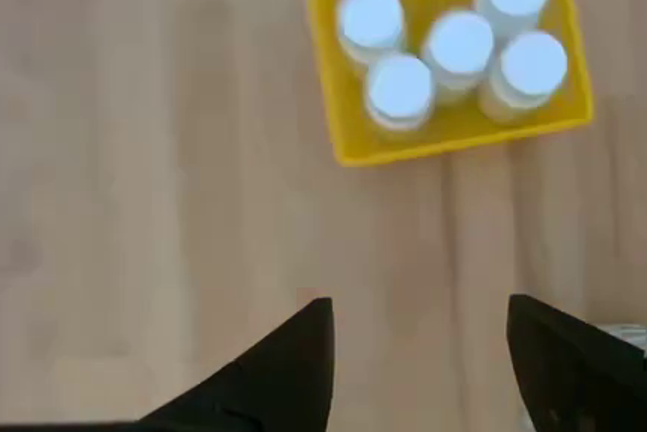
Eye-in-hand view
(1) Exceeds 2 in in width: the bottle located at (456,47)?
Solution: no
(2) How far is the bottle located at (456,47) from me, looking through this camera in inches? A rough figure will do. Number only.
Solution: 10
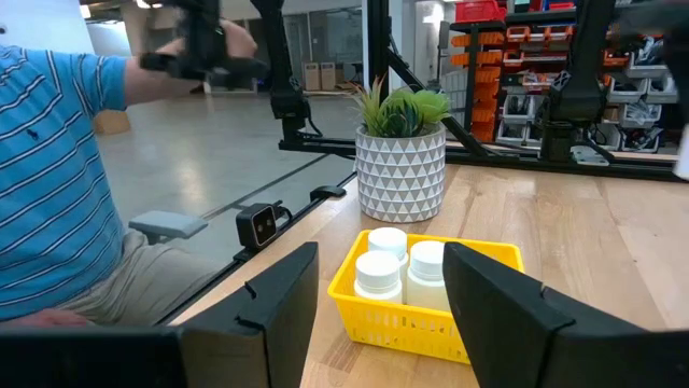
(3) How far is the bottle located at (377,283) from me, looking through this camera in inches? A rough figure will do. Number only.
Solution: 11
